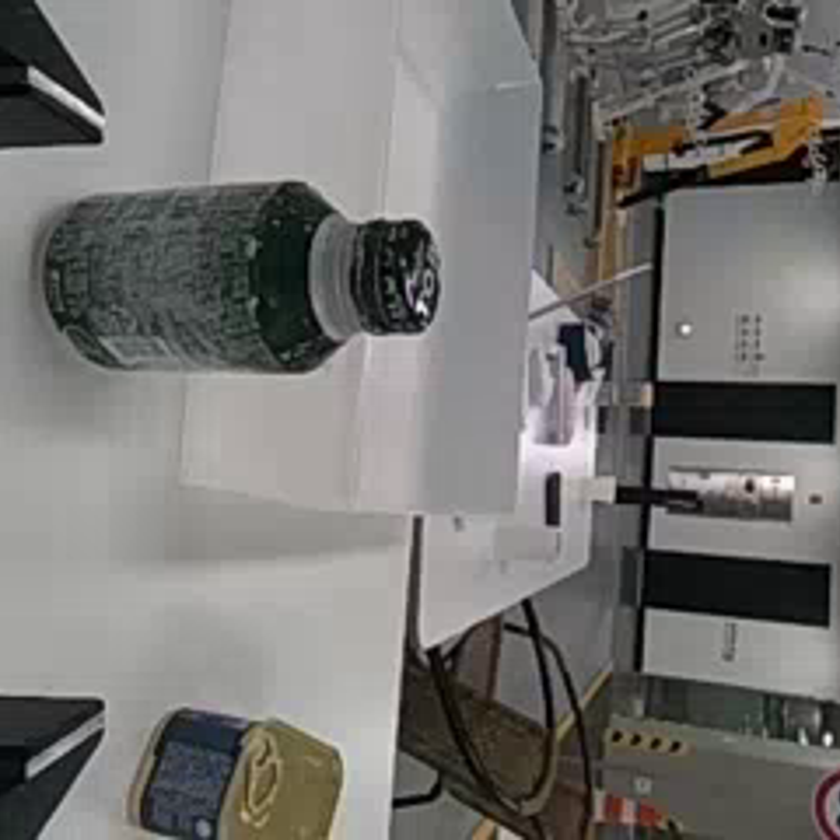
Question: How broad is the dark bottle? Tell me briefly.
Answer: Looks like 5.9 cm.

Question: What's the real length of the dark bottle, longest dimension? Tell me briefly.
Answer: Approximately 13.8 cm.

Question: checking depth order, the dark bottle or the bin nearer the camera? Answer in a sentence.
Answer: The dark bottle is closest.

